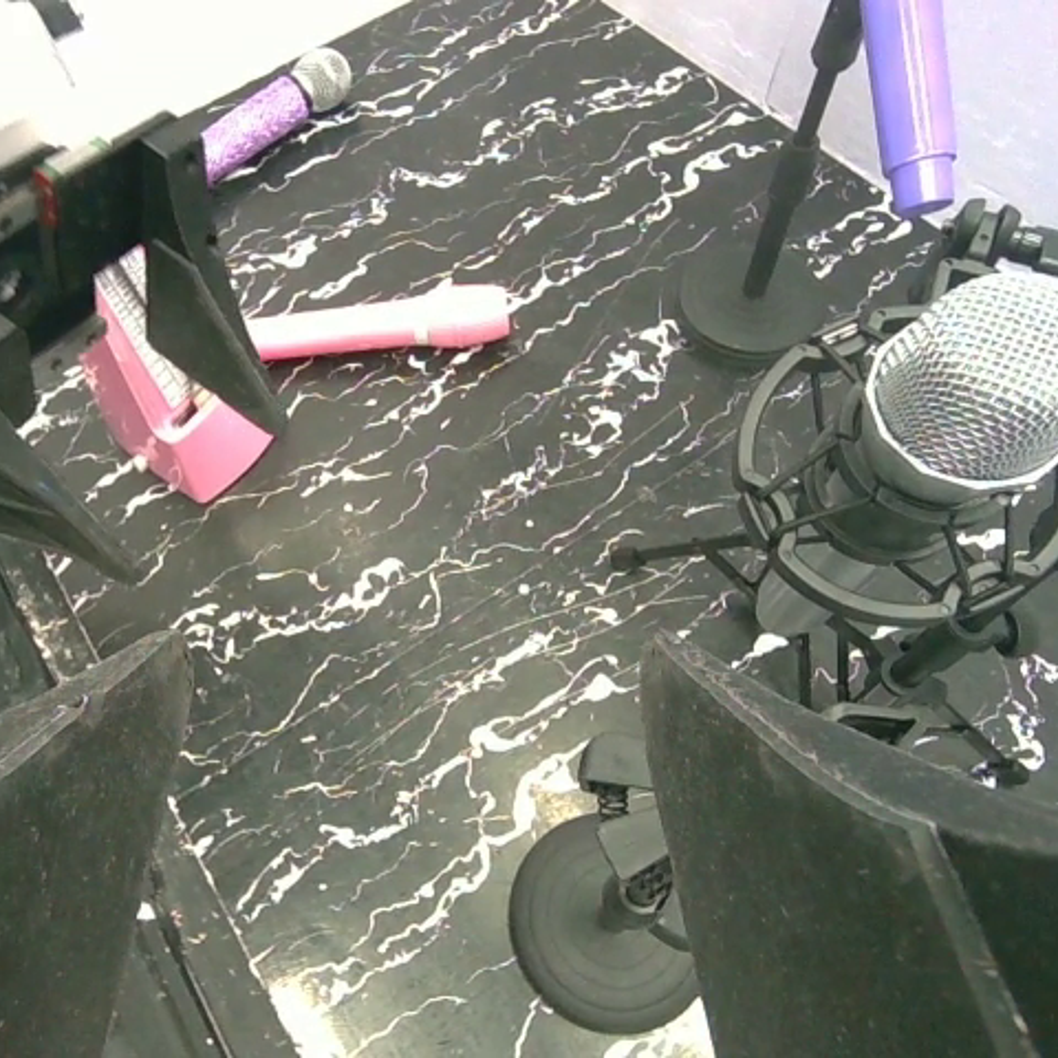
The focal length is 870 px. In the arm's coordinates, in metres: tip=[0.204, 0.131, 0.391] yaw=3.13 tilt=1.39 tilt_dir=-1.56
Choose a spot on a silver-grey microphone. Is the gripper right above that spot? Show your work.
Silver-grey microphone: at (984, 391)
Going straight down, the gripper lands at: (484, 913)
Gap right in the image ≈ 0.125 m
Gap up in the image ≈ 0.067 m
Image right, in the arm's axes = (cos(yaw), sin(yaw)) = (cos(3.13), sin(3.13)) = (-1.000, 0.012)
Image up, in the arm's axes = (-sin(yaw), cos(yaw)) = (-0.012, -1.000)
Move = gap right × image right + gap up × image up = 0.125 × (-1.000, 0.012) + 0.067 × (-0.012, -1.000) = (-0.126, -0.066) m
Goal = tip + move = (0.204, 0.131) + (-0.126, -0.066) = (0.078, 0.065) m
Length of the move = √((-0.126)² + (-0.066)²) = 0.142 m
Lined up (within 0.02 m)? 0.142 ≥ 0.02, so no
